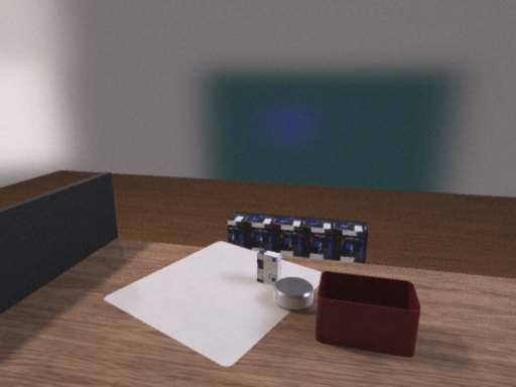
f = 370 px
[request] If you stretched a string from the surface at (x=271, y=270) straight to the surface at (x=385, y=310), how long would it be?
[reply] 11 in.
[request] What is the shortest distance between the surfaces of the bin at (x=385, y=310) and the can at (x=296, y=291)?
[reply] 1 in.
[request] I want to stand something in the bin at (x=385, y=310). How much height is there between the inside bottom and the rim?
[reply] 3 in.
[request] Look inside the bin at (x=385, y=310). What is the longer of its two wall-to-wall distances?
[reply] 7 in.
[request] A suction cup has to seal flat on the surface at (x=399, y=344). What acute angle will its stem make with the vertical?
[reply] 90 deg.
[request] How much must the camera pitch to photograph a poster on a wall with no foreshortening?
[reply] 16 deg.
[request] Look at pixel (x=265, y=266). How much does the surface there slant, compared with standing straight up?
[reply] 0 deg.
